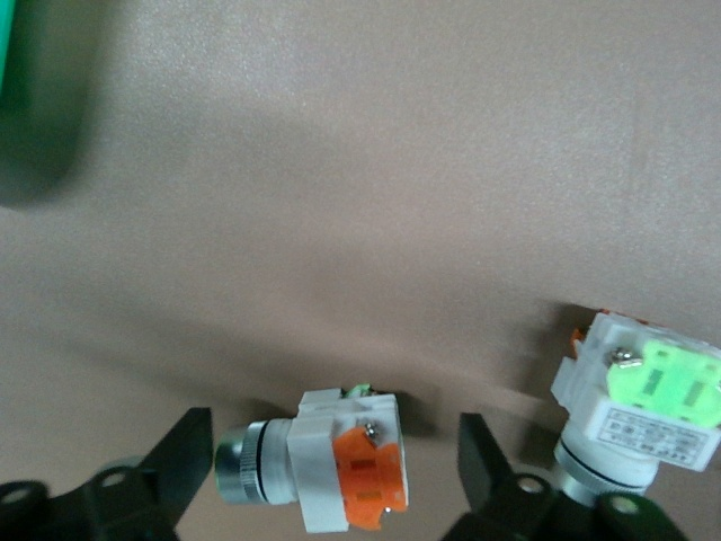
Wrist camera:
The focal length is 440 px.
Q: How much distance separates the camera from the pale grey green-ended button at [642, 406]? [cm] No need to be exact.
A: 12 cm
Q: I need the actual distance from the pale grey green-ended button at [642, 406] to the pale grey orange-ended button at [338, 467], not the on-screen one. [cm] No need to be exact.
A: 9 cm
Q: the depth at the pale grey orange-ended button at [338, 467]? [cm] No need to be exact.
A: 14 cm
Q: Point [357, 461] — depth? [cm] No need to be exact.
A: 14 cm
